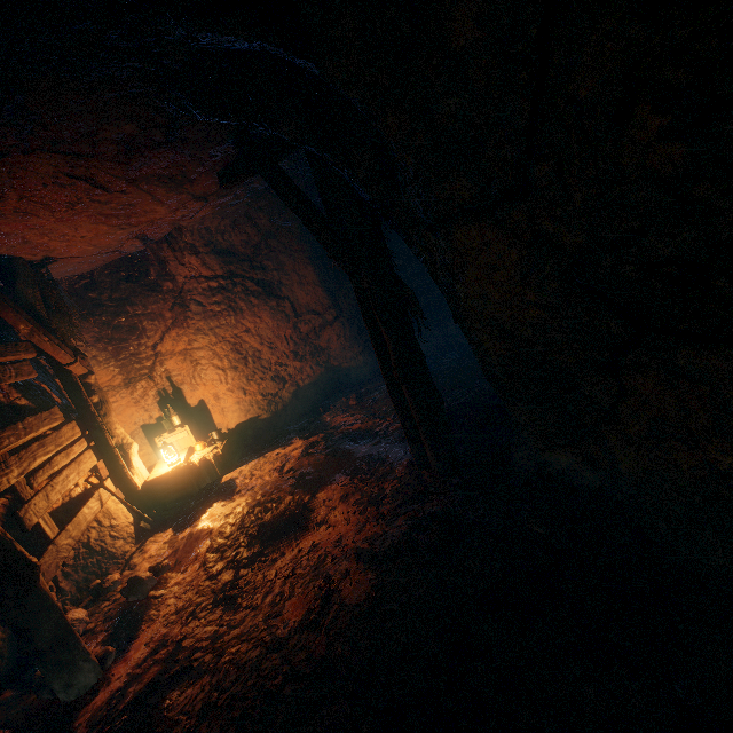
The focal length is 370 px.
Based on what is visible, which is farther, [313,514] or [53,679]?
[313,514]

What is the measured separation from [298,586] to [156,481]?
4003 mm

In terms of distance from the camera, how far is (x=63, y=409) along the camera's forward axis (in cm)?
567

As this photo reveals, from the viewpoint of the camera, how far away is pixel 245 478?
6309 mm

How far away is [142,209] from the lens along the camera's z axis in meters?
5.18

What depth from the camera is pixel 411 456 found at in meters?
5.05

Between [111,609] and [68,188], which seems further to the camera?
[111,609]

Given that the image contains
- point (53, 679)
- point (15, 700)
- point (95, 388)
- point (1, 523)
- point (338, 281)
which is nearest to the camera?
point (53, 679)

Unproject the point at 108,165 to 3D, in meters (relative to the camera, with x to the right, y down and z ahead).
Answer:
(-2.68, -2.08, 3.80)

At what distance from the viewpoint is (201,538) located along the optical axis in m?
4.92

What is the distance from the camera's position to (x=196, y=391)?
26.7 feet

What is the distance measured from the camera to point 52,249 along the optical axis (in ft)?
17.8

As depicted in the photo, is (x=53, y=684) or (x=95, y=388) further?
(x=95, y=388)

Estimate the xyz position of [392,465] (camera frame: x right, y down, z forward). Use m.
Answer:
(0.36, 1.37, 5.09)

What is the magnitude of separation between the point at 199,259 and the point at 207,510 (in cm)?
476

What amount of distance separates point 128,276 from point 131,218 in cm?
249

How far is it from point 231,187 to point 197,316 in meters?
3.97

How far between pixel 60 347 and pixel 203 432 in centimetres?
360

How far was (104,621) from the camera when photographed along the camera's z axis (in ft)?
13.6

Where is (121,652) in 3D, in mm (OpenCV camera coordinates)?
(-2456, 2871, 3682)

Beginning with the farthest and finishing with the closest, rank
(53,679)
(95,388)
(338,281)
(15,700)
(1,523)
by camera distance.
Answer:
1. (338,281)
2. (95,388)
3. (1,523)
4. (15,700)
5. (53,679)

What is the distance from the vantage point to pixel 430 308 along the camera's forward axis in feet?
32.0

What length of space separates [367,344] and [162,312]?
4.70 metres
